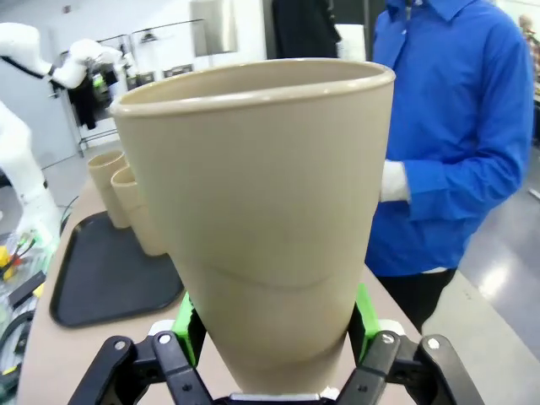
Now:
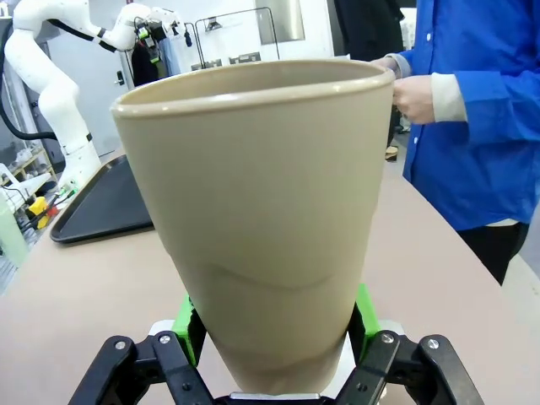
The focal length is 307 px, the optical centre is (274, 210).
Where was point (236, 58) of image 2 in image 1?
[169, 70]
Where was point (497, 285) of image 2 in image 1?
hidden
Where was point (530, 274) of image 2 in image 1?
[461, 281]
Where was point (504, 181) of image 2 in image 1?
[437, 242]
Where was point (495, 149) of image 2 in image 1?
[431, 219]
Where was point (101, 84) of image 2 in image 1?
[35, 98]
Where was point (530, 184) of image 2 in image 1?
[458, 243]
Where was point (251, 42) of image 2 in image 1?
[182, 55]
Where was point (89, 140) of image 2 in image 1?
[46, 188]
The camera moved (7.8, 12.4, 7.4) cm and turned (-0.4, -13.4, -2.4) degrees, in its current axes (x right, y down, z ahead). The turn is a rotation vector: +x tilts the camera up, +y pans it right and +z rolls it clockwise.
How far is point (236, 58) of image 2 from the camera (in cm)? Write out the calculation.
Match in image 1: (169, 70)
Lens distortion: too large to triangulate
Depth by eye ≈ 372.7 cm
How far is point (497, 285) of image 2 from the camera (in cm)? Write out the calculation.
Match in image 1: hidden, so can't triangulate
Depth by eye ≈ 21.0 cm
